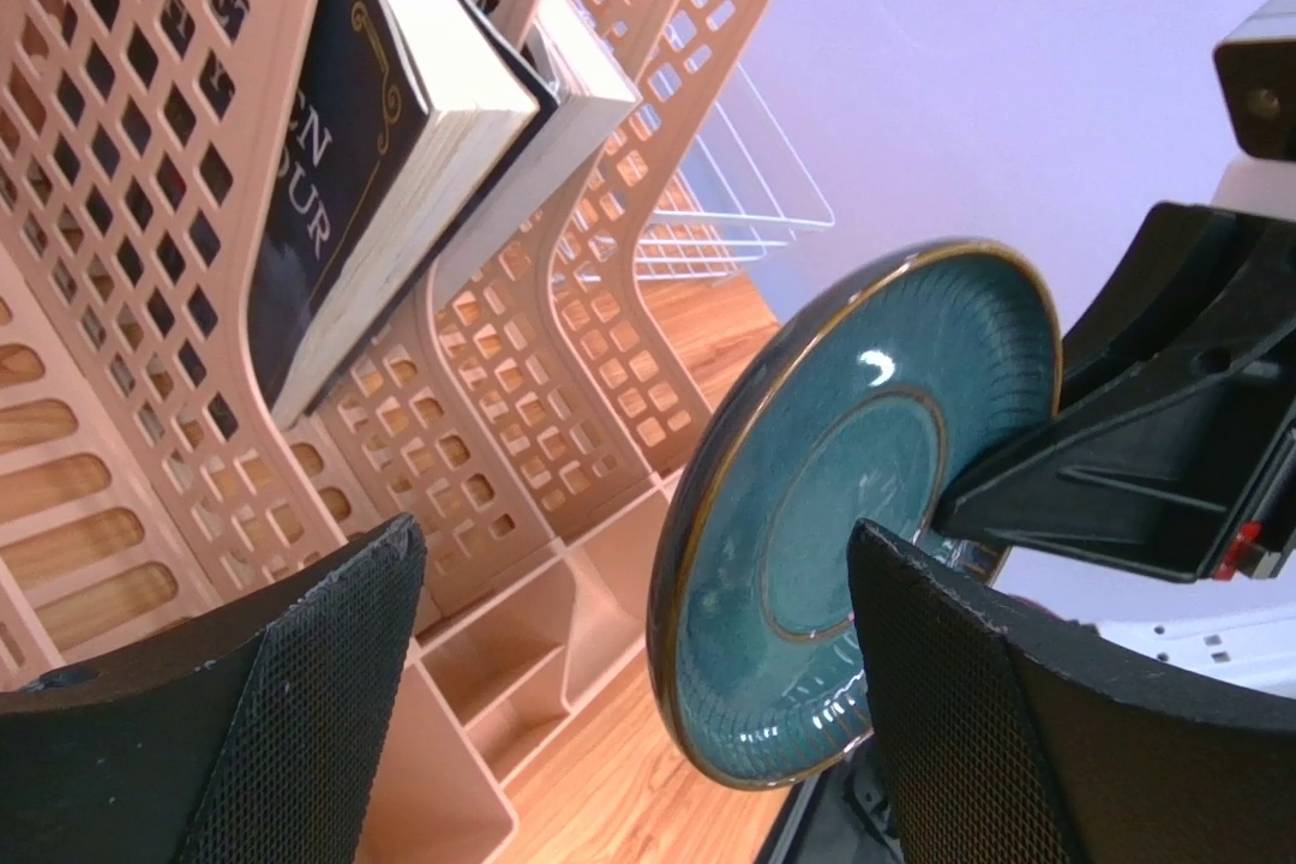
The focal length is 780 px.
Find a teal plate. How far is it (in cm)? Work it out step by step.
Location: (905, 376)
Opposite edges: (667, 723), (1032, 271)
Size in the image = √((1032 - 667)² + (723 - 271)²) = 581 px
True size ≈ 13.1 cm
Depth = focal length × true size / size in the image = 780 × 13.1 / 581 = 17.6 cm
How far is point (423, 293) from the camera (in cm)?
30.2
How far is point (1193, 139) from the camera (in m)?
0.62
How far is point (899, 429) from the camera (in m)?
0.19
